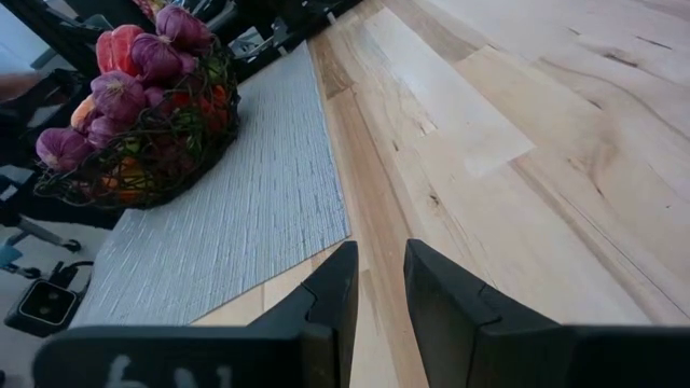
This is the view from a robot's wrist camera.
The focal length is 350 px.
Prompt: what depth is pixel column 632, row 53 at
Response: 23.1 centimetres.

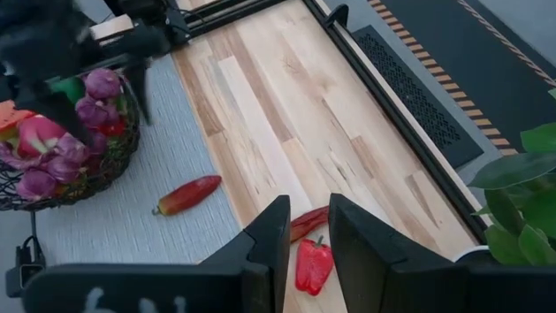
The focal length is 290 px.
Prompt: what depth is pixel column 141, row 278 at
Response: 3.5 centimetres.

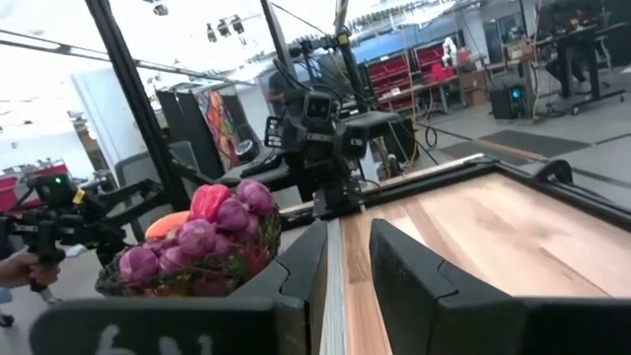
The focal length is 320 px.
Prompt: what depth is pixel column 507, row 91 at
Response: 424.2 centimetres.

